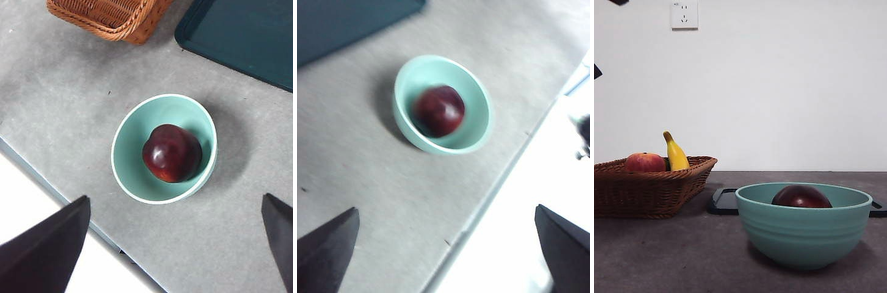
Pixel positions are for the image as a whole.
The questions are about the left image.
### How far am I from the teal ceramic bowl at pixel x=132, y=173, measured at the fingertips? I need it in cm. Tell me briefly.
Looks like 21.8 cm.

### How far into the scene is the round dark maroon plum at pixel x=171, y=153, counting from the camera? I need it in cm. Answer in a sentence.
I'd estimate 30.0 cm.

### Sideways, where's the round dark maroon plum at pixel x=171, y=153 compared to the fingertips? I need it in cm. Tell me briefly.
Roughly 0.6 cm to the left.

